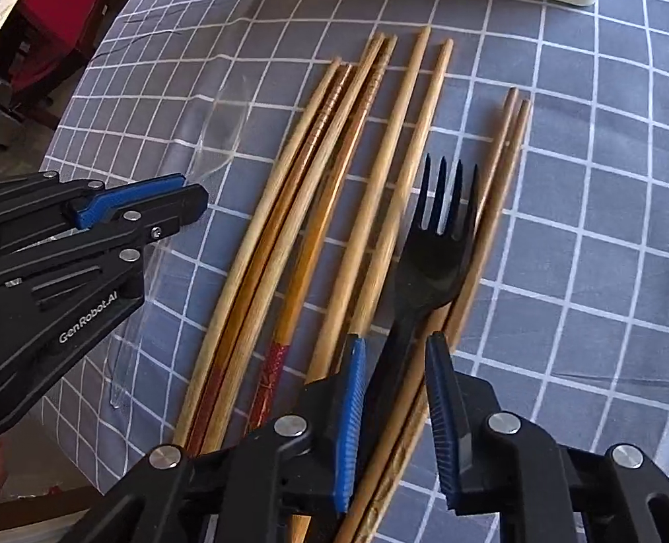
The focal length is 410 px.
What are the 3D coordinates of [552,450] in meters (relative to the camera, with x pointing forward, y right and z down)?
(0.065, 0.040, 0.035)

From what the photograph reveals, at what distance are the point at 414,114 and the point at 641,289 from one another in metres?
0.13

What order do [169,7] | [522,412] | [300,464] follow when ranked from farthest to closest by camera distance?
[169,7]
[522,412]
[300,464]

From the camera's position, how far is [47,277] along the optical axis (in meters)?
0.11

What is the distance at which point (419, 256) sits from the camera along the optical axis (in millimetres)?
167

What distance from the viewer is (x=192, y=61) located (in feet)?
0.79

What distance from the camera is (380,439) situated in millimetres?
163

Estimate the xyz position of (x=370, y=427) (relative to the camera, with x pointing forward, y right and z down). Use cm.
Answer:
(16.6, 1.4, 6.7)

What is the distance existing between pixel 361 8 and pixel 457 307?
17.4 cm

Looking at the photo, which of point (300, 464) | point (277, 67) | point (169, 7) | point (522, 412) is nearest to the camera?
point (300, 464)

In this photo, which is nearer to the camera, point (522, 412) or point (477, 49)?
point (522, 412)

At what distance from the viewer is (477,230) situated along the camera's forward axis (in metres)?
0.16

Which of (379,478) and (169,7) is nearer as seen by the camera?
(379,478)

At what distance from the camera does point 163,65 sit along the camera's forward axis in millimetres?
254

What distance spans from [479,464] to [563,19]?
20.8 cm

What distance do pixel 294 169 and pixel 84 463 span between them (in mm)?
261

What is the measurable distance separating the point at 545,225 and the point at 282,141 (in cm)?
13.4

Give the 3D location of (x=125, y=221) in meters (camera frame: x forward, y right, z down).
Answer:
(0.142, -0.081, -0.018)

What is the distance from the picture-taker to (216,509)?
0.07 metres

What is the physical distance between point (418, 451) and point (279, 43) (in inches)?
9.06

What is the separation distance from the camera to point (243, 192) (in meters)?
0.21

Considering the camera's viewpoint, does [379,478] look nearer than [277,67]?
Yes

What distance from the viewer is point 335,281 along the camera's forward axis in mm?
177
